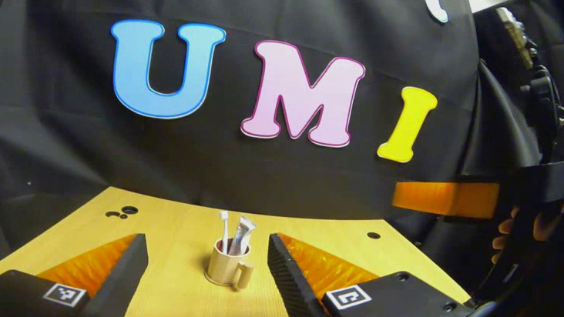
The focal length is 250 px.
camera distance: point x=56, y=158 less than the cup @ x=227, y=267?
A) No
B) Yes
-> A) No
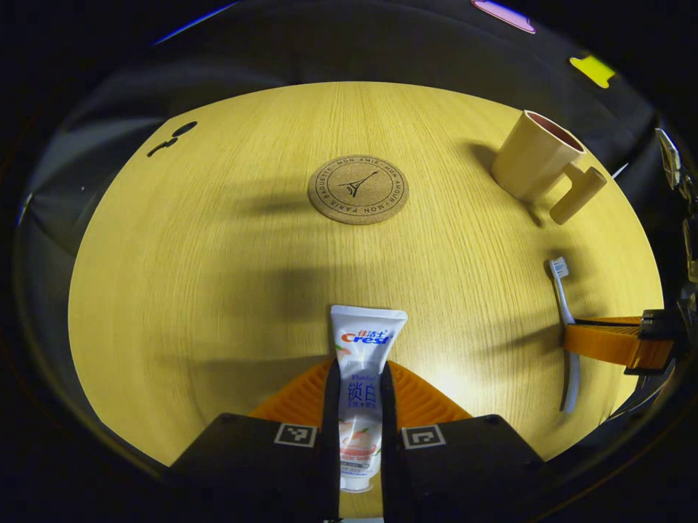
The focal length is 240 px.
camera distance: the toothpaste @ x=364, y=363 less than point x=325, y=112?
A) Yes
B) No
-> A) Yes
